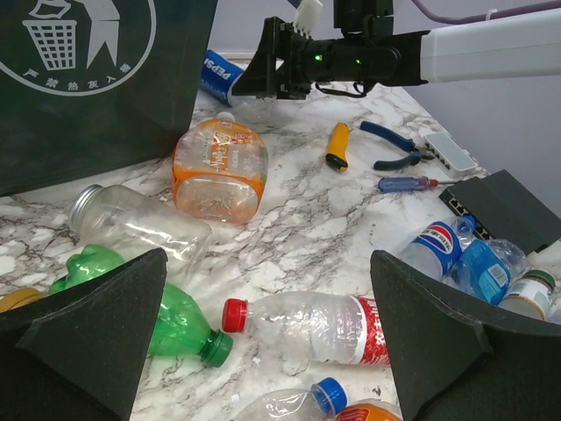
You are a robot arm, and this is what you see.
Moving the green bottle near (184, 332) over to the yellow handle near (336, 158) requires a horizontal shift in the frame to the right.
In image terms, the vertical direction the green bottle near (184, 332) must move to reach the yellow handle near (336, 158) is up.
Pushing the green bottle near (184, 332) to the yellow handle near (336, 158) moves it, in depth from the camera, farther
